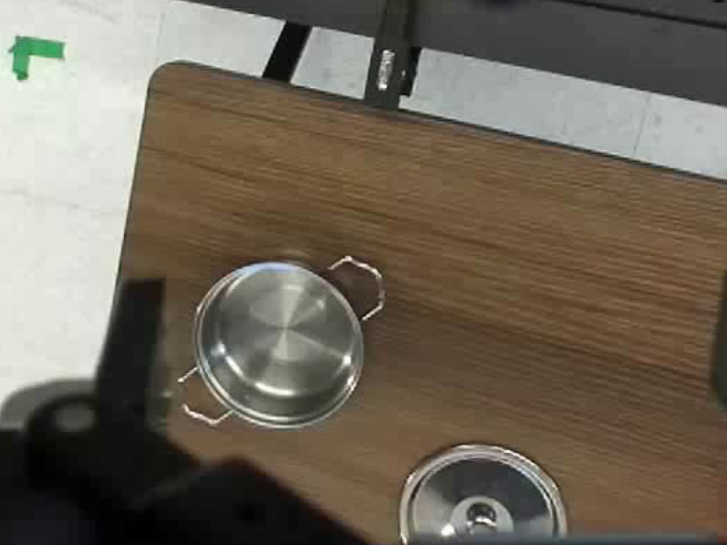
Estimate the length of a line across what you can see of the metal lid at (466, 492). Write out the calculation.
True span ≈ 9.3 cm
Edges: (401, 496), (556, 488)
Apparent span = √((556 - 401)² + (496 - 488)²) = 155 px
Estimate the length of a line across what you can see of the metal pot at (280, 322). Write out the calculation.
True span ≈ 10.2 cm
Edges: (193, 335), (362, 345)
Apparent span = √((362 - 193)² + (345 - 335)²) = 169 px
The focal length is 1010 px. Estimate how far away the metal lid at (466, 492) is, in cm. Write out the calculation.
Depth = focal length × true span / apparent span = 1010 × 9.3 / 155 = 60.6 cm
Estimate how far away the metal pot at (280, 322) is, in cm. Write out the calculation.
Depth = focal length × true span / apparent span = 1010 × 10.2 / 169 = 61.0 cm
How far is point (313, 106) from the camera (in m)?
0.588
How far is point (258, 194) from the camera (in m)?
0.606
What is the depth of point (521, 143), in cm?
56.5
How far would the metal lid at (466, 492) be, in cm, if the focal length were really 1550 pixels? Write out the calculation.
Depth = focal length × true span / apparent span = 1550 × 9.3 / 155 = 93.0 cm
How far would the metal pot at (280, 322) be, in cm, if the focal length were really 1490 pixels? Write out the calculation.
Depth = focal length × true span / apparent span = 1490 × 10.2 / 169 = 89.9 cm
